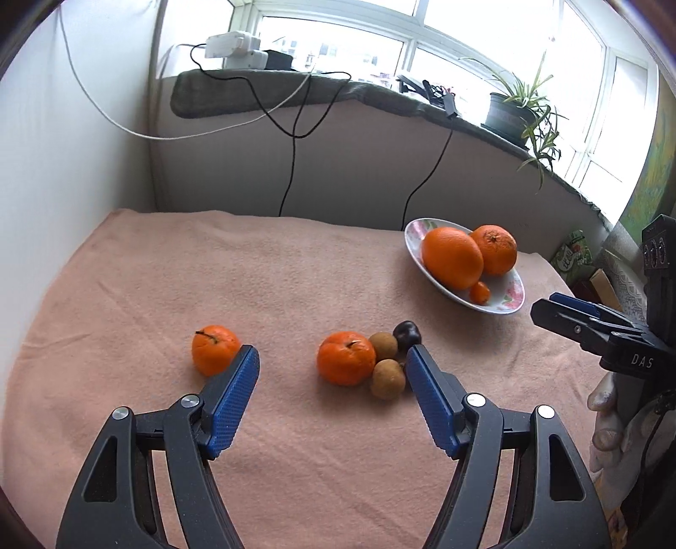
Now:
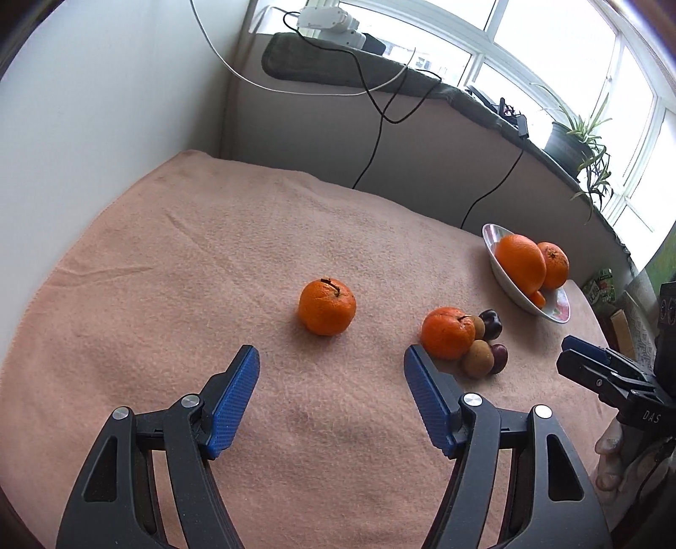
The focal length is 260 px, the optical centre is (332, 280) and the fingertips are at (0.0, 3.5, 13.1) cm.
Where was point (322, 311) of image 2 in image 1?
[204, 358]
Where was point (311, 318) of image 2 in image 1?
[200, 364]
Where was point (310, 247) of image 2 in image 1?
[212, 291]
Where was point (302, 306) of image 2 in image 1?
[193, 354]
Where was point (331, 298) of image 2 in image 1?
[211, 346]
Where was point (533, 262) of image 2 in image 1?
[463, 254]
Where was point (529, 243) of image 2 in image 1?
[456, 233]
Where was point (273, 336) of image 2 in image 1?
[176, 382]
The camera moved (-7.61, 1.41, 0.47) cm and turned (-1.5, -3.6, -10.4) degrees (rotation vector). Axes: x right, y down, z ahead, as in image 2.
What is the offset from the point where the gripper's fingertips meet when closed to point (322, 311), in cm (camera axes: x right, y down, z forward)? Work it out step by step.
Same point in image 1: (204, 358)
Lens distortion: too large to triangulate
Estimated depth ≈ 15.3 cm
Right of the camera = (x - centre x) × depth / focal length = (322 - 332) × 15.3 / 260 = -0.6 cm
Down from the camera = (y - centre y) × depth / focal length = (311 - 280) × 15.3 / 260 = 1.8 cm
Offset = (right, down, depth) - fingertips = (-0.6, 1.8, 15.3) - (0.0, 3.5, 13.1) = (-0.6, -1.7, 2.2) cm
Would closing now pinch that exact spot? no
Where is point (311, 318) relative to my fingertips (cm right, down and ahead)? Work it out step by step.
Same point in image 1: (200, 364)
Lens distortion: too large to triangulate
Estimated depth ≈ 15.5 cm
Right of the camera = (x - centre x) × depth / focal length = (311 - 332) × 15.5 / 260 = -1.3 cm
Down from the camera = (y - centre y) × depth / focal length = (318 - 280) × 15.5 / 260 = 2.3 cm
Offset = (right, down, depth) - fingertips = (-1.3, 2.3, 15.5) - (0.0, 3.5, 13.1) = (-1.3, -1.2, 2.4) cm
Would closing now pinch that exact spot? no
